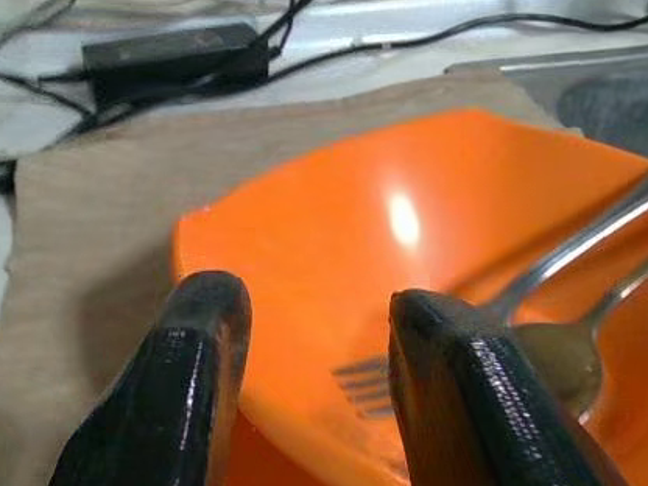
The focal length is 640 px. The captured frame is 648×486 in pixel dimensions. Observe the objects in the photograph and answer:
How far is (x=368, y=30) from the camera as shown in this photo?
0.528 meters

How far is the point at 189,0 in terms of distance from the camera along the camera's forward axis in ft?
1.504

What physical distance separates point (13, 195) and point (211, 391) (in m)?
0.315

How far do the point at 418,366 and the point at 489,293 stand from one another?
0.527 feet

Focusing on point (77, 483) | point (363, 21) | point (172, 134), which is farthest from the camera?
point (363, 21)

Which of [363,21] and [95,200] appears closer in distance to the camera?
[95,200]

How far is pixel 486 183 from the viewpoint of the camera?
255mm

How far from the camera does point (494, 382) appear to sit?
0.071 meters

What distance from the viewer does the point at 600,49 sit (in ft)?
1.812

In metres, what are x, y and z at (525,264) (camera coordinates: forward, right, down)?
(0.244, 0.074, 0.008)

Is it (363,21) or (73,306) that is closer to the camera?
(73,306)

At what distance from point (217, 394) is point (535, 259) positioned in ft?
0.644

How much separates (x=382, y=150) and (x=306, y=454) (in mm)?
145

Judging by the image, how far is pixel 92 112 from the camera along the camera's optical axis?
1.364 ft

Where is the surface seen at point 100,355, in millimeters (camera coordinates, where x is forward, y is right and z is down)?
(237, -86, 44)

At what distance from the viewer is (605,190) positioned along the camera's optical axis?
9.62 inches

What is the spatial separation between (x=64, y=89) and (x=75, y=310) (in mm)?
237

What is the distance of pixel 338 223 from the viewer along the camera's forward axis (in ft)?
0.784

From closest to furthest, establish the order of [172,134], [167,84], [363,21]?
[172,134], [167,84], [363,21]

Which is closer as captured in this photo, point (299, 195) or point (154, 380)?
point (154, 380)

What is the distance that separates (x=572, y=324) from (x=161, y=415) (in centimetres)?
18.0

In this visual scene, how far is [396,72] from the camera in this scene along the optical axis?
1.624 feet

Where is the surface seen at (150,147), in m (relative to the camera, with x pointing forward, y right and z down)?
(0.370, -0.103, -0.057)
